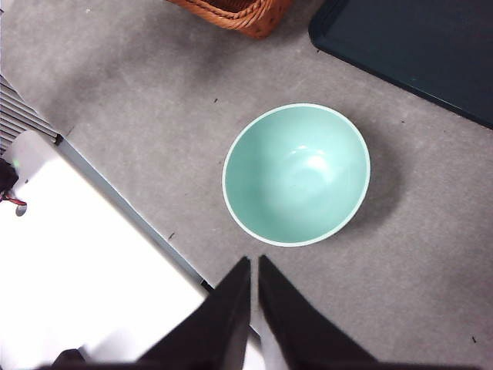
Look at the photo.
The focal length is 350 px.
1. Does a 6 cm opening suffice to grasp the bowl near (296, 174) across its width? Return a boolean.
False
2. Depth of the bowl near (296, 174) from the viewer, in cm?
Looks like 33.0 cm.
